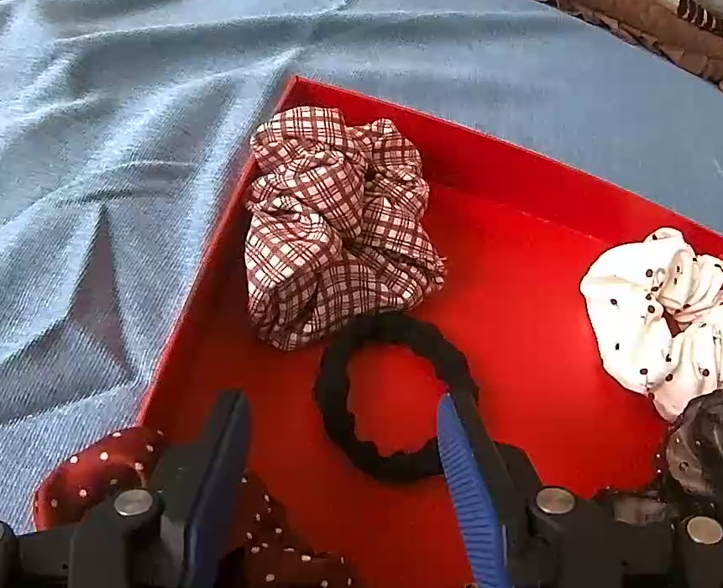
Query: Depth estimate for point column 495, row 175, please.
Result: ~8.6 inches
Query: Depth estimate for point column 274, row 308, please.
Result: ~6.0 inches
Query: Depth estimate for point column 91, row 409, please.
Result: ~5.7 inches
